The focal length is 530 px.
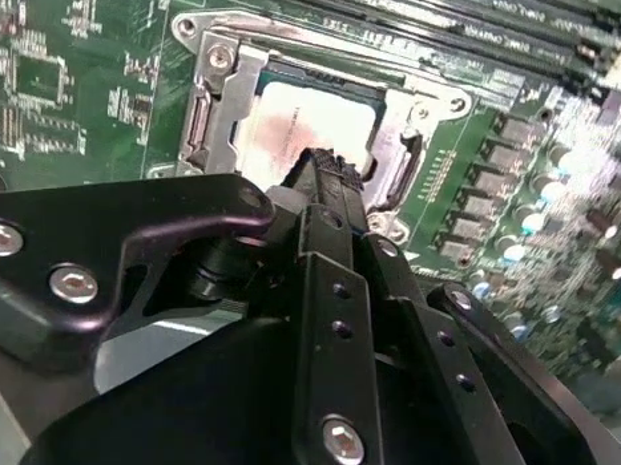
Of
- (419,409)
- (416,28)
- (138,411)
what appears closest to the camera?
(138,411)

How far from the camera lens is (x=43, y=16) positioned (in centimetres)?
16.0

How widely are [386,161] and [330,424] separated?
13.0 centimetres

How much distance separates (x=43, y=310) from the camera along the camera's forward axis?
0.063m

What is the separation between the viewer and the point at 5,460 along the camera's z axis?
0.062 meters

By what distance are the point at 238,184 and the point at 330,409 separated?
58mm

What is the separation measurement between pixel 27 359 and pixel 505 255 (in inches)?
7.19

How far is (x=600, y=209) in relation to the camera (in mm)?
209

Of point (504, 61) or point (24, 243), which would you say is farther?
point (504, 61)

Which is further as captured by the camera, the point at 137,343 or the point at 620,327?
the point at 620,327

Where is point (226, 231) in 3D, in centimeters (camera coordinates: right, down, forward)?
(-1.6, 0.0, 10.2)

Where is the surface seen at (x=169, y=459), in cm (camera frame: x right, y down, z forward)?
(-1.6, 2.5, 5.9)

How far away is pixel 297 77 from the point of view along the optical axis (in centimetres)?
16.9

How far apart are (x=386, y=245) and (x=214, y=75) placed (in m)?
0.082

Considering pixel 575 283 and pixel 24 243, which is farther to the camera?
pixel 575 283

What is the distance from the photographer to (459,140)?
19.0 centimetres

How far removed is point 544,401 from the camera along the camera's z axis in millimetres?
99

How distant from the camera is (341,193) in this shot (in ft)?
0.471

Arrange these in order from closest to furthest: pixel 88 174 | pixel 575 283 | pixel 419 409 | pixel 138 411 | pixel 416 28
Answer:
1. pixel 138 411
2. pixel 419 409
3. pixel 416 28
4. pixel 88 174
5. pixel 575 283

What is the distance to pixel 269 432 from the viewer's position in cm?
6.8

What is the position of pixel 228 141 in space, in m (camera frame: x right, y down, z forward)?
(-0.028, -0.031, 0.179)

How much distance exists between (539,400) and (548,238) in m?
0.131

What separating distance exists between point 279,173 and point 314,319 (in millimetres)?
110
